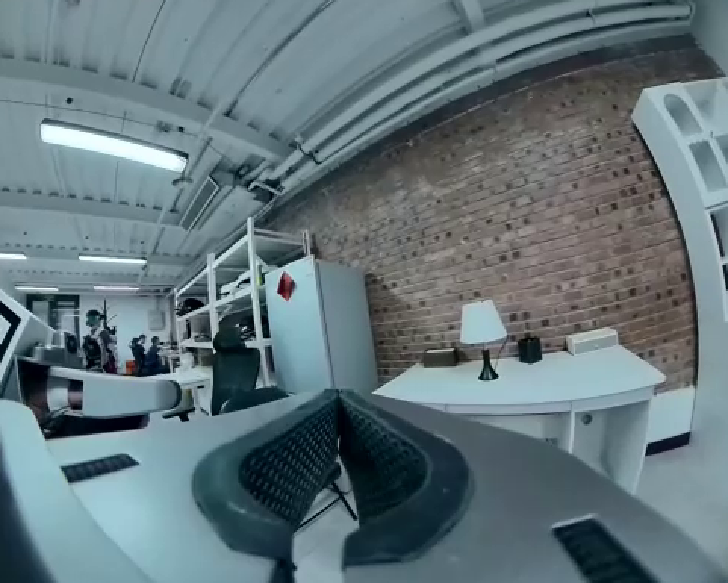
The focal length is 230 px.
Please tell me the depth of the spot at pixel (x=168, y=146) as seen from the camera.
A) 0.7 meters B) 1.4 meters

B

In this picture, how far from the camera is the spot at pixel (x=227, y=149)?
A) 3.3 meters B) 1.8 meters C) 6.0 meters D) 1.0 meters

B

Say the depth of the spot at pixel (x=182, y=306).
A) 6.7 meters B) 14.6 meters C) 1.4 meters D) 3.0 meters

D

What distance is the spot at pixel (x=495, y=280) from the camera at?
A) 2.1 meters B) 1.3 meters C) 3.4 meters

B

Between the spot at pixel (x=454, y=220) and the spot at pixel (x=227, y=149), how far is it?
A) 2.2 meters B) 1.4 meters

A

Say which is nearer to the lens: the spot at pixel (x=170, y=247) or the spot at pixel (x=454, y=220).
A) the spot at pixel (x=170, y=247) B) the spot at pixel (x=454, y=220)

B

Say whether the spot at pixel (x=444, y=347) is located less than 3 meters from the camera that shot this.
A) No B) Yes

B

